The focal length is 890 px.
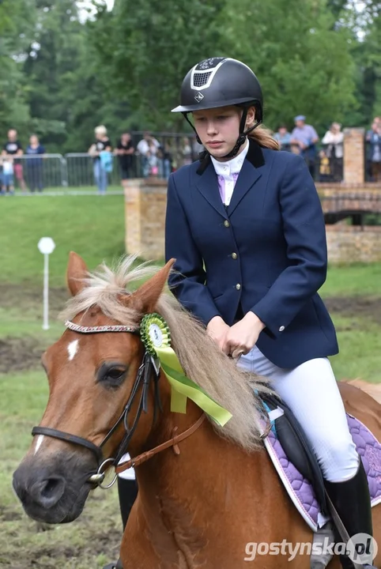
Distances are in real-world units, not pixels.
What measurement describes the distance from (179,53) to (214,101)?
2277 cm

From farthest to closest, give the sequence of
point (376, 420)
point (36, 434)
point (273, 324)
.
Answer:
point (376, 420) > point (273, 324) > point (36, 434)

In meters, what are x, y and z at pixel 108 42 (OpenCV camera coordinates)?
(-2.48, -7.35, 27.11)

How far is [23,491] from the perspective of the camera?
2.85 metres

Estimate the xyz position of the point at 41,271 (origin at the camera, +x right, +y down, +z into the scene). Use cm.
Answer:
(-338, -30, 2028)

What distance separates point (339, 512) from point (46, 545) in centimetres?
291

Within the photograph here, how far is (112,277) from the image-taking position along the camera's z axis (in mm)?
3393

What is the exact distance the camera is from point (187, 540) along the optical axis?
3381 millimetres

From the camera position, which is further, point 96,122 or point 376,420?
point 96,122

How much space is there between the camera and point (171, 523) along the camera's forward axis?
3.40 metres

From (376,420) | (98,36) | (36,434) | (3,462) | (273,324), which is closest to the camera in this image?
(36,434)

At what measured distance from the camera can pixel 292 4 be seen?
32.3 m

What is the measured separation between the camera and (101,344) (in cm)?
310

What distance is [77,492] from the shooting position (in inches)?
116

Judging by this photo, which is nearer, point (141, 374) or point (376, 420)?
point (141, 374)

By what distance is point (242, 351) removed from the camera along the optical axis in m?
3.56

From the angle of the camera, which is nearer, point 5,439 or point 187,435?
point 187,435

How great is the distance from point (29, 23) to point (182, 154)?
135 ft

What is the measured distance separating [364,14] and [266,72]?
1721cm

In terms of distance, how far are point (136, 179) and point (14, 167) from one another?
27.1ft

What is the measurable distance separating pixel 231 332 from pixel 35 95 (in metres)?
60.8

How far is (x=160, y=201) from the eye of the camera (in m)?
21.7

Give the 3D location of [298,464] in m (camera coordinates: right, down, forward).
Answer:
(0.44, 0.73, 3.62)
